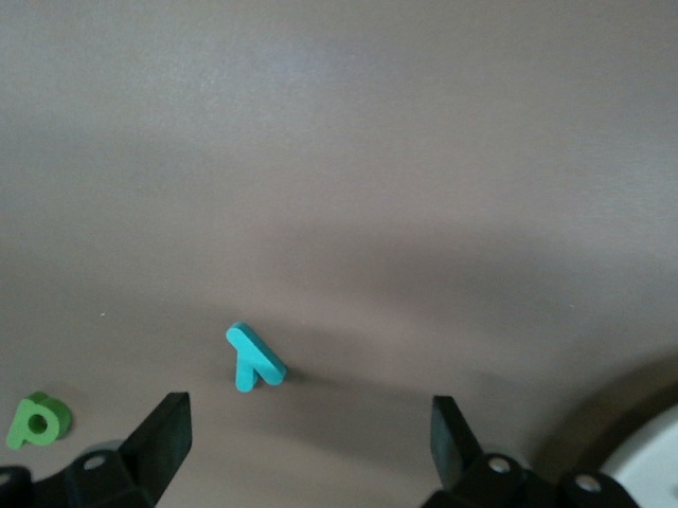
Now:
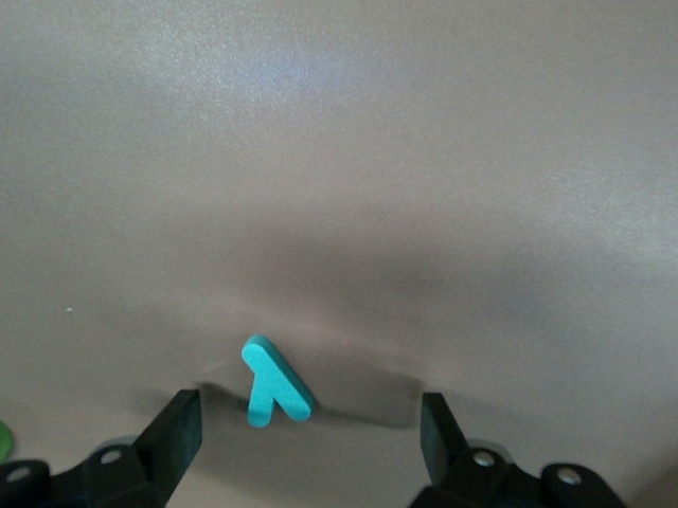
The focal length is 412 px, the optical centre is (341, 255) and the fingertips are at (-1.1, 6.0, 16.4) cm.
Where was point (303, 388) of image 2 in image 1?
[276, 360]
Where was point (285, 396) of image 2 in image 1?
[262, 366]
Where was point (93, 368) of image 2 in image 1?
[122, 356]
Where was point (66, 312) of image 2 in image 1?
[101, 317]
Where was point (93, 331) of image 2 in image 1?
[121, 329]
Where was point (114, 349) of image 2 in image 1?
[136, 340]
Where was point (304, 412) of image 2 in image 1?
[278, 377]
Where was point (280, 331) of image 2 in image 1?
[255, 318]
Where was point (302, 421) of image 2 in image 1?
[277, 384]
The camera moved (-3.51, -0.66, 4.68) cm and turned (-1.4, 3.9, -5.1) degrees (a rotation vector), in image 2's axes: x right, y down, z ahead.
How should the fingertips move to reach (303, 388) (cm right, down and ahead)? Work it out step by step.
Same point in image 1: (276, 360)
Lens distortion: small
Without the rotation = (276, 360) rotated by (1.4, -3.9, 5.1) degrees = (239, 343)
Disparity in x = 239 - 303 = -64 px
Pixels from centre = 239 - 341 = -102 px
Depth = (focal length * move right - pixels from centre * move ahead) / disparity = (412 * (-3.51) - (-102) * 4.68) / (-64) = (-1446.12 - (-477.36)) / (-64) = -968.76 / (-64) = 15.1 cm
Right of the camera = (x - centre x) * depth / focal length = (303 - 341) * 15.1 / 412 = -1.4 cm
Down from the camera = (y - centre y) * depth / focal length = (388 - 255) * 15.1 / 412 = 4.9 cm
Offset = (right, down, depth) - fingertips = (-1.4, 4.9, 15.1) - (-1.1, 6.0, 16.4) = (-0.3, -1.1, -1.3) cm
Would the fingertips close on that exact spot? maybe
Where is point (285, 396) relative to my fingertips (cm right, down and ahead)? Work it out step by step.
Same point in image 1: (262, 366)
Lens distortion: small
Without the rotation = (262, 366) rotated by (1.4, -3.9, 5.1) degrees = (224, 348)
Disparity in x = 224 - 285 = -61 px
Pixels from centre = 224 - 341 = -117 px
Depth = (focal length * move right - pixels from centre * move ahead) / disparity = (412 * (-3.51) - (-117) * 4.68) / (-61) = (-1446.12 - (-547.56)) / (-61) = -898.56 / (-61) = 14.7 cm
Right of the camera = (x - centre x) * depth / focal length = (285 - 341) * 14.7 / 412 = -2.0 cm
Down from the camera = (y - centre y) * depth / focal length = (396 - 255) * 14.7 / 412 = 5.0 cm
Offset = (right, down, depth) - fingertips = (-2.0, 5.0, 14.7) - (-1.1, 6.0, 16.4) = (-0.9, -1.0, -1.7) cm
Would the fingertips close on that exact spot? maybe
